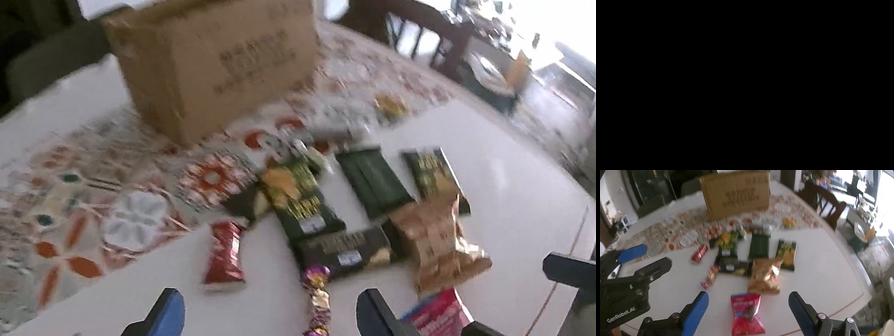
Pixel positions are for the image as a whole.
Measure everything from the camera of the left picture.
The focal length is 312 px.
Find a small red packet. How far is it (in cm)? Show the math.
Pixel: (224, 253)
Edges: (222, 222), (224, 289)
Span in pixels = √((224 - 222)² + (289 - 222)²) = 67 px
Physical span ≈ 5.5 cm
Distance from the camera = focal length × physical span / span in pixels = 312 × 5.5 / 67 = 25.6 cm
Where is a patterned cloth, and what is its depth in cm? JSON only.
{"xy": [36, 218], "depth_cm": 30.4}
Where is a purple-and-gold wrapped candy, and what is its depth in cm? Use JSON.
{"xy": [318, 304], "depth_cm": 20.7}
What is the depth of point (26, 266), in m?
0.262
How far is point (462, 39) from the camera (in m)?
0.487
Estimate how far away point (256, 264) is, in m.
0.251
